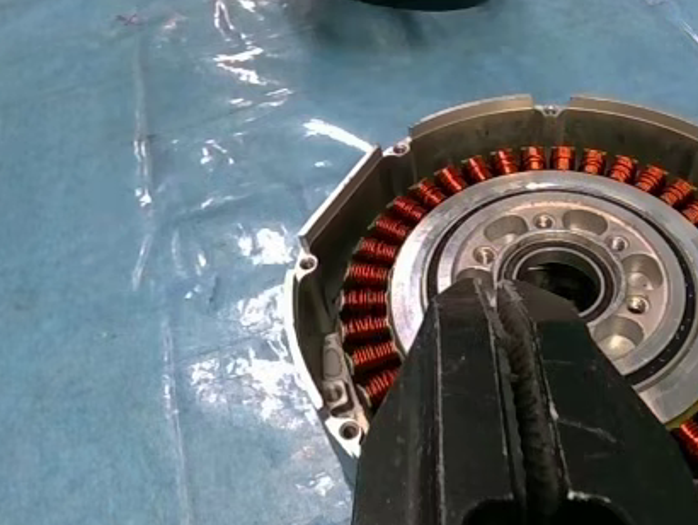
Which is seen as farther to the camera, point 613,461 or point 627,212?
point 627,212

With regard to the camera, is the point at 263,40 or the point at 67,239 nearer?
the point at 67,239

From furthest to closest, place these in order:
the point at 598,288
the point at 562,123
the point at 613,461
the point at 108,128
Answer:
the point at 108,128, the point at 562,123, the point at 598,288, the point at 613,461

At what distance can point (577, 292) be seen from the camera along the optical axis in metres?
0.13

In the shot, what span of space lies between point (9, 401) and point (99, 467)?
29 mm

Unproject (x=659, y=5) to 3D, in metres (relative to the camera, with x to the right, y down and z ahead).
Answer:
(0.106, -0.088, 0.220)

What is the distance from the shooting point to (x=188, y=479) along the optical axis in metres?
0.13

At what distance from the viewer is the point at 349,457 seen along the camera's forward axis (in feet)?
0.33

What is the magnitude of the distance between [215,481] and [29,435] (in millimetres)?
42

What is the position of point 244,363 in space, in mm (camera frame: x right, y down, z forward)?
(-22, 22, 150)

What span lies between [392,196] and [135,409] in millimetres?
70

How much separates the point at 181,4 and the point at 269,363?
0.17m

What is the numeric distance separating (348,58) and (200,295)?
0.10m

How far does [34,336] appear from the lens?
0.16m

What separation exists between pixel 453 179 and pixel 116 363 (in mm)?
84

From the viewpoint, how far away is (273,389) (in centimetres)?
14.5

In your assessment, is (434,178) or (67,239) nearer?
(434,178)

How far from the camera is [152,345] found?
15.6 cm

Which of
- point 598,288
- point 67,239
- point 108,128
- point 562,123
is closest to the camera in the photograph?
point 598,288

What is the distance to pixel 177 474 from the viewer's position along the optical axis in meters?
0.14

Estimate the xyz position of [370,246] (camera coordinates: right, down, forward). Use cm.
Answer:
(0.4, -0.3, 13.3)

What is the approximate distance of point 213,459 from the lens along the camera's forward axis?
5.37 inches

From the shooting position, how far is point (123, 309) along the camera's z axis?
0.16m
